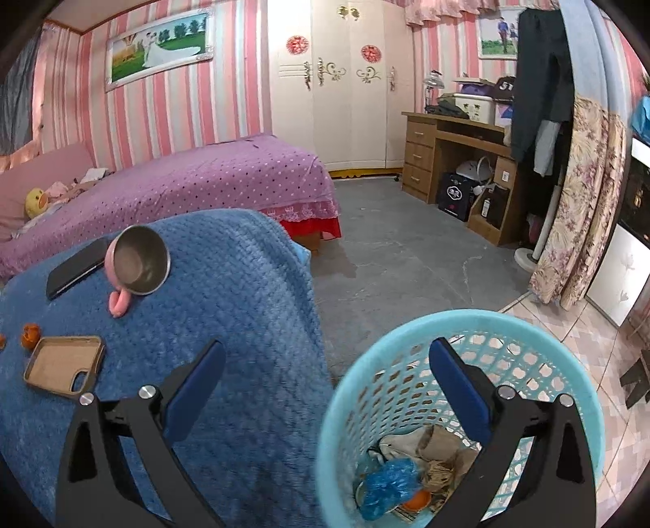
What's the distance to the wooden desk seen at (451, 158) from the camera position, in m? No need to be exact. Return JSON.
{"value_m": 1.65}

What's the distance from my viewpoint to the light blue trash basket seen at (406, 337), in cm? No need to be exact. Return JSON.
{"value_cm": 19}

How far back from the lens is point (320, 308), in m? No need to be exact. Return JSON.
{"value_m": 0.93}

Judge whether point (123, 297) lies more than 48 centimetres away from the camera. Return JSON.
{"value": false}

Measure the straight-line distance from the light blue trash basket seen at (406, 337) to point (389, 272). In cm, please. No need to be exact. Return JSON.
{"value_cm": 95}

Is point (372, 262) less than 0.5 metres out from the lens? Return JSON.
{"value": false}

